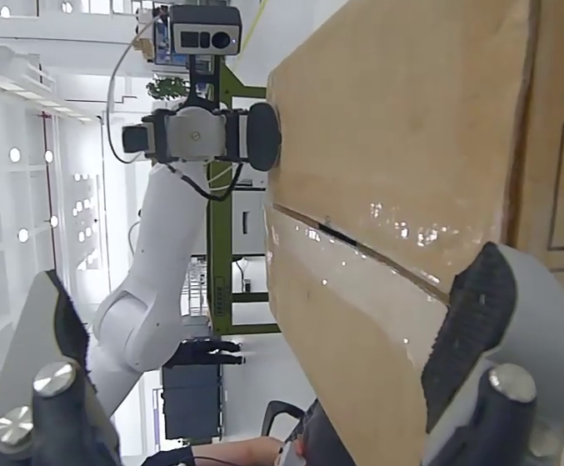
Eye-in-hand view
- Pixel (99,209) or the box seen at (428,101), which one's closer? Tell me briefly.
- It looks like the box seen at (428,101) is nearer.
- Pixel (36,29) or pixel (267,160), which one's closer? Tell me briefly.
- It looks like pixel (267,160) is nearer.
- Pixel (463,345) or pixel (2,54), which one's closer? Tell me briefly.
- It looks like pixel (463,345) is nearer.
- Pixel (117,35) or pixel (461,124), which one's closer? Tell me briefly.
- It looks like pixel (461,124) is nearer.
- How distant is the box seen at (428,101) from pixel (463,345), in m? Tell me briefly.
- Close to 0.08 m.
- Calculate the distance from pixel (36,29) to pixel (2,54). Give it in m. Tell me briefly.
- The distance is about 0.50 m.
